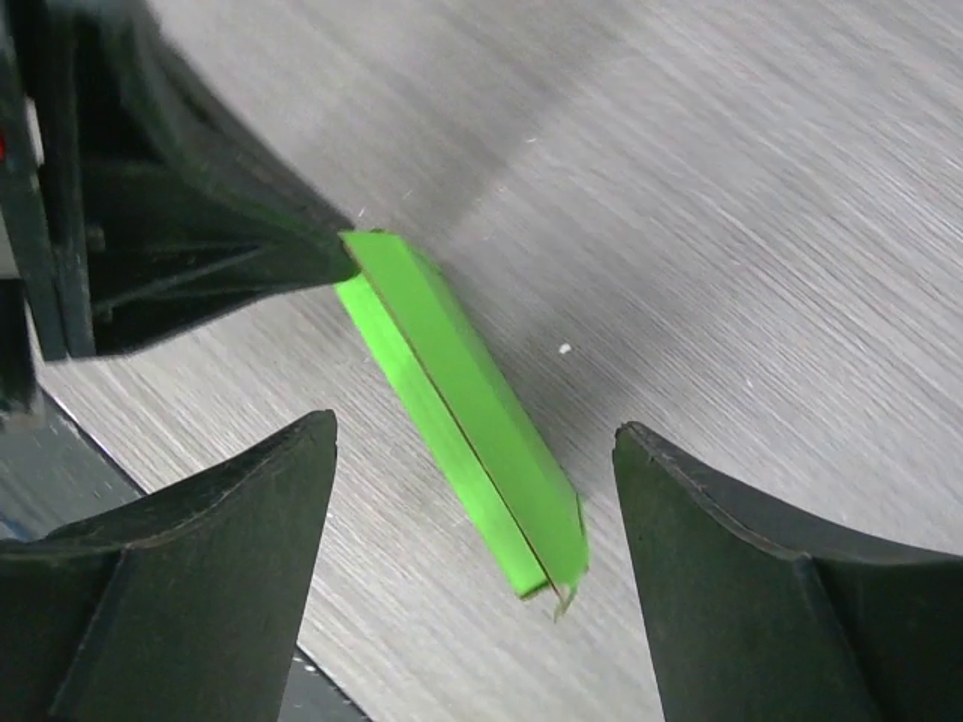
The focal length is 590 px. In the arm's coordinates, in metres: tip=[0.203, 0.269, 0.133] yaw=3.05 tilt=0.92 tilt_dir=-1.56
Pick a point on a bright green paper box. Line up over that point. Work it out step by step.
Bright green paper box: pixel (519, 500)
Spot straight below the gripper: (484, 425)
Offset right in the image ≈ 0.011 m
Offset up in the image ≈ -0.021 m
Image right, in the arm's axes = (cos(yaw), sin(yaw)) = (cos(3.05), sin(3.05)) = (-0.996, 0.091)
Image up, in the arm's axes = (-sin(yaw), cos(yaw)) = (-0.091, -0.996)
Move = offset right · image right + offset up · image up = 0.011 · (-0.996, 0.091) + (-0.021) · (-0.091, -0.996) = (-0.009, 0.022) m
Target = tip + move = (0.203, 0.269) + (-0.009, 0.022) = (0.194, 0.291) m
Distance to move = √((-0.009)² + 0.022²) = 0.024 m
Lined up already (within 0.02 m)? 0.024 ≥ 0.02, so no
